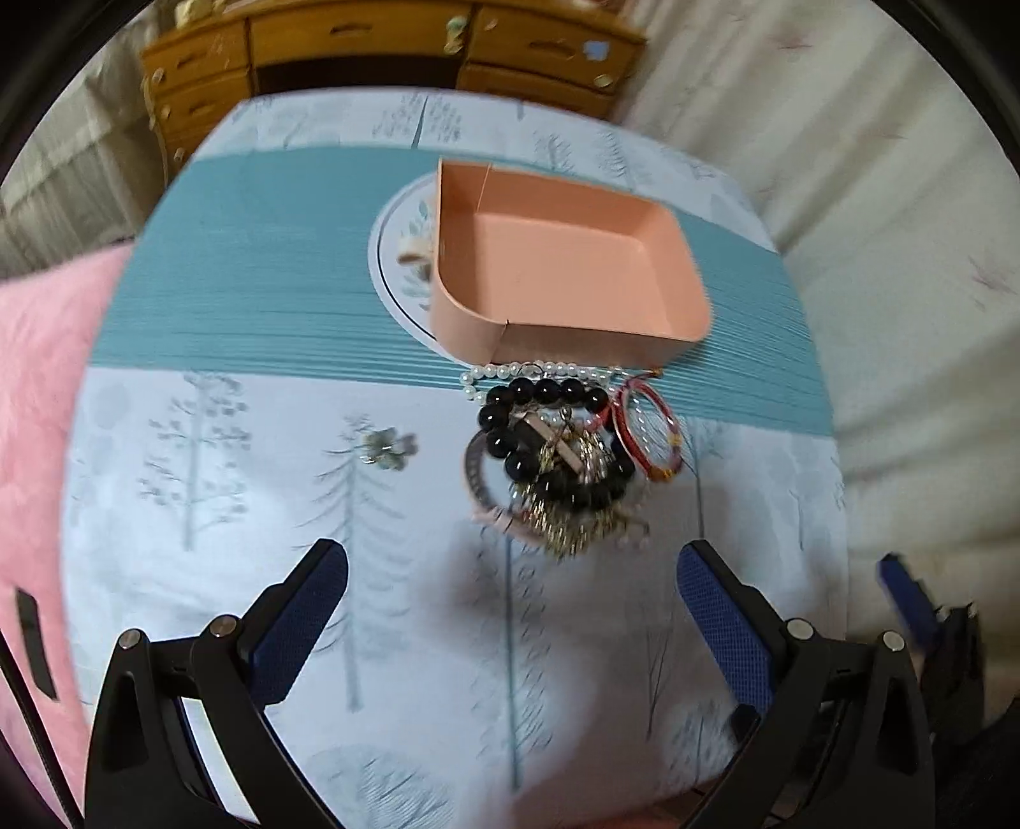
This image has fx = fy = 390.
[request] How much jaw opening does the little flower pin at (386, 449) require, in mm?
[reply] It's about 28 mm across.
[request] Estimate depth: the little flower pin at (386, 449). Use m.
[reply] That's 0.202 m.
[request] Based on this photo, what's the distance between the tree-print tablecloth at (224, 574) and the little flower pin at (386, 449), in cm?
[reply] Looks like 12.0 cm.
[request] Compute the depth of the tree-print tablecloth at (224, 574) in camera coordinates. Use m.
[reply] It's 0.162 m away.
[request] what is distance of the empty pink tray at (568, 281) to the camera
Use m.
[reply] 0.260 m from the camera.
